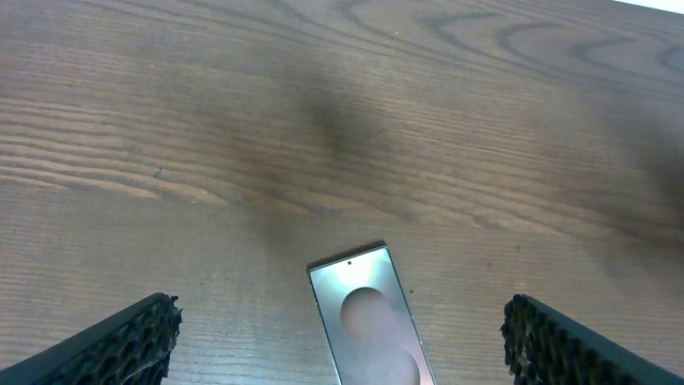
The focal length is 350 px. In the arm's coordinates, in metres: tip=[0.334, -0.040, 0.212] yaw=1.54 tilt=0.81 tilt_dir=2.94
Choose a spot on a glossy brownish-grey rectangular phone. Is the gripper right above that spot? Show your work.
Glossy brownish-grey rectangular phone: pixel (374, 340)
Spot straight below the gripper: (298, 313)
Offset right in the picture ≈ 0.064 m
Offset up in the picture ≈ -0.021 m
Picture right, in the arm's axes = (cos(yaw), sin(yaw)) = (cos(1.54), sin(1.54)) = (0.031, 1.000)
Picture up, in the arm's axes = (-sin(yaw), cos(yaw)) = (-1.000, 0.031)
Move = offset right × picture right + offset up × picture up = 0.064 × (0.031, 1.000) + (-0.021) × (-1.000, 0.031) = (0.023, 0.063) m
New position = tip + move = (0.334, -0.040) + (0.023, 0.063) = (0.357, 0.023) m
Length of the move = √(0.023² + 0.063²) = 0.067 m
Lined up (within 0.02 m)? 0.067 ≥ 0.02, so no
